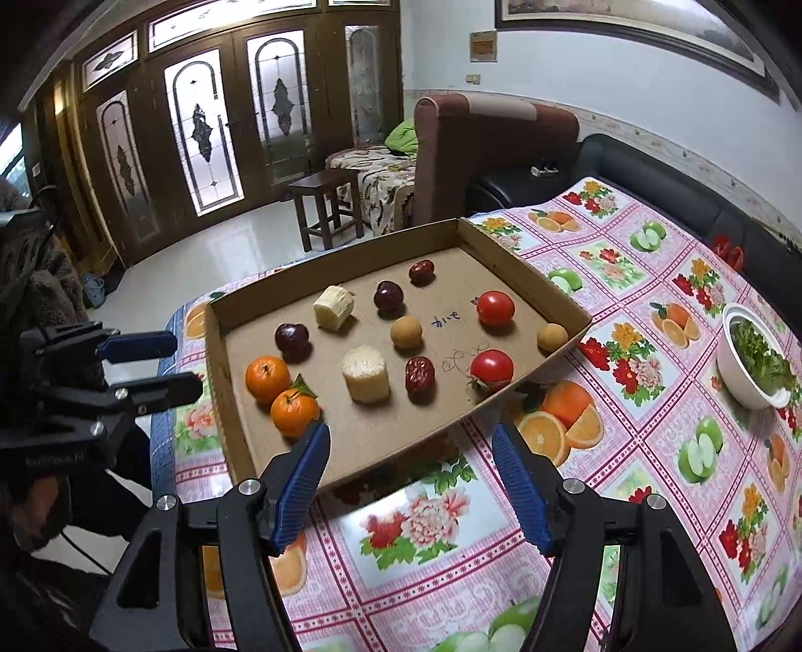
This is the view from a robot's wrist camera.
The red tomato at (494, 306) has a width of 3.4 cm.
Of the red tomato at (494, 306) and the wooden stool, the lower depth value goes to the red tomato.
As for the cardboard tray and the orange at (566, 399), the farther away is the cardboard tray.
